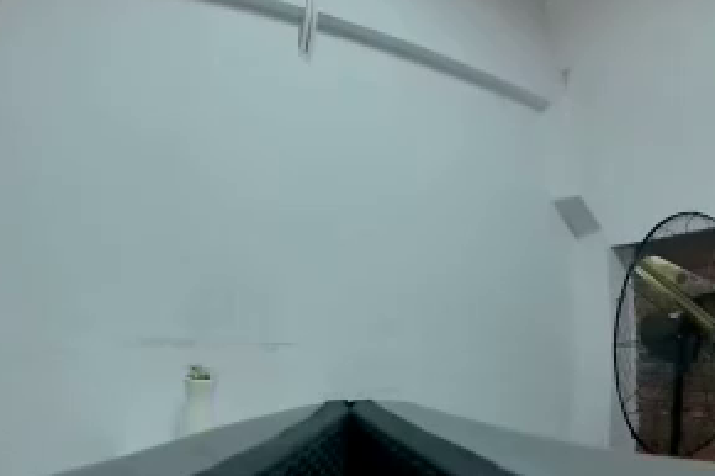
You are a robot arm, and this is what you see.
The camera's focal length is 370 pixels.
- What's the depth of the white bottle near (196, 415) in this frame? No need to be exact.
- 76 cm
